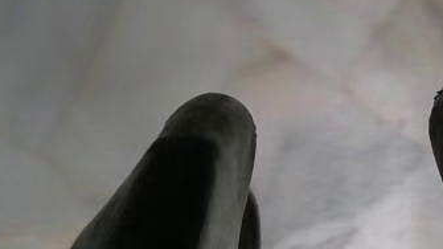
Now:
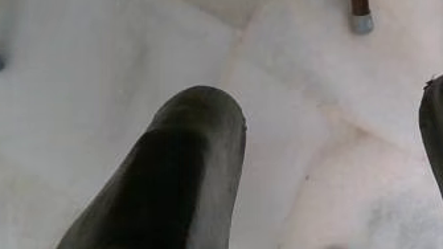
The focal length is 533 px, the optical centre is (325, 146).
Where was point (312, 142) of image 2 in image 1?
[229, 59]
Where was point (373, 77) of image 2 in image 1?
out of view
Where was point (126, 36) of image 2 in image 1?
out of view
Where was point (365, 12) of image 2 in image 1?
out of view
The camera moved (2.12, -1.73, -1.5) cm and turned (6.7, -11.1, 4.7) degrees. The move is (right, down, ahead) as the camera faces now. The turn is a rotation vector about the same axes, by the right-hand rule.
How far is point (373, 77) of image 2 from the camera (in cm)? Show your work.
Same point in image 1: out of view, so can't triangulate
Estimated depth ≈ 65.3 cm
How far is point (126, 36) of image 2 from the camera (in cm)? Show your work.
Same point in image 1: out of view, so can't triangulate
Estimated depth ≈ 67.0 cm
